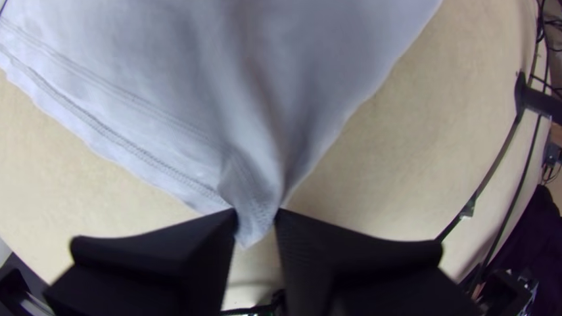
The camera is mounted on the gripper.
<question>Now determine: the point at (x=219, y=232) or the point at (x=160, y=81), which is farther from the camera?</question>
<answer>The point at (x=160, y=81).</answer>
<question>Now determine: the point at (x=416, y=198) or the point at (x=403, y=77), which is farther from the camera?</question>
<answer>The point at (x=416, y=198).</answer>
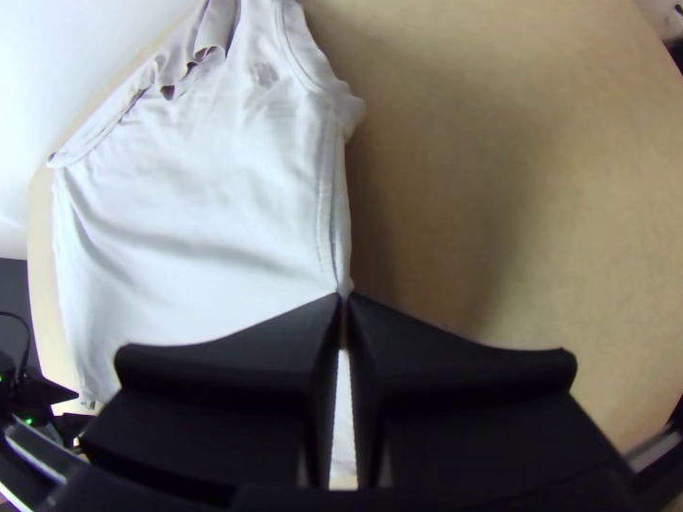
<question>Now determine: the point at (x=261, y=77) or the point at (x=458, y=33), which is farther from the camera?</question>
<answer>The point at (x=261, y=77).</answer>
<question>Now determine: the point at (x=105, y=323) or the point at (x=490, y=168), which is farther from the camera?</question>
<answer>The point at (x=105, y=323).</answer>
